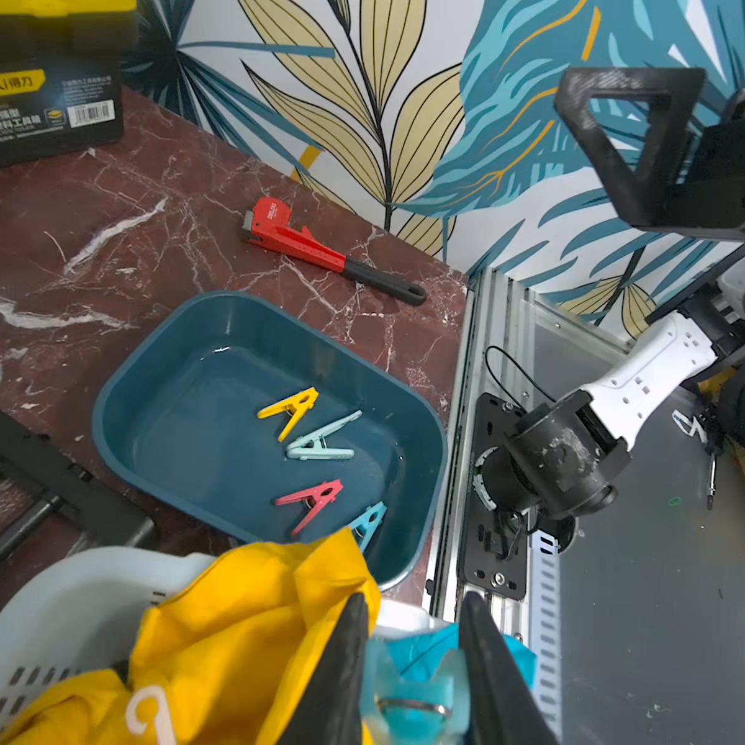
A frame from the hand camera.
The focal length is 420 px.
Question: Which sits nearest the claw tips: the basket at pixel (64, 629) or the teal clothespin at pixel (308, 448)?
Answer: The basket

